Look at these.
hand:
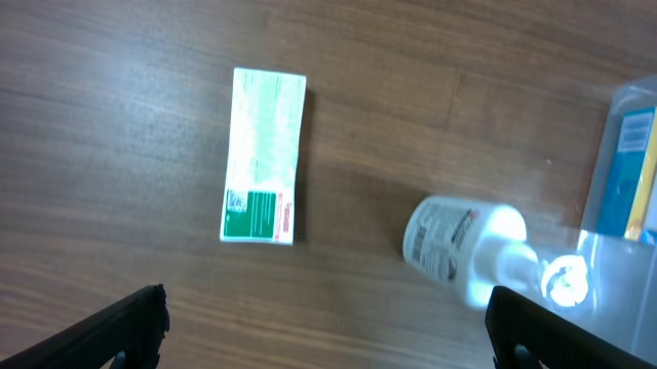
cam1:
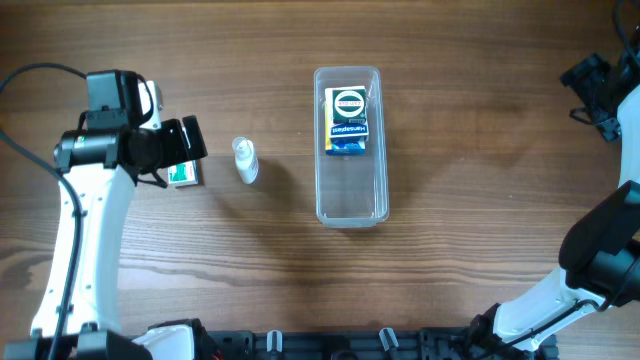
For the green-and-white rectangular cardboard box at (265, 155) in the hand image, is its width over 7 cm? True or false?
False.
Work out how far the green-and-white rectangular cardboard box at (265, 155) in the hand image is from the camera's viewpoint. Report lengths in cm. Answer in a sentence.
That's 22.8 cm.
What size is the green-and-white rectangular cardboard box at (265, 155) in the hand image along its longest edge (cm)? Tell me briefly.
around 11.9 cm
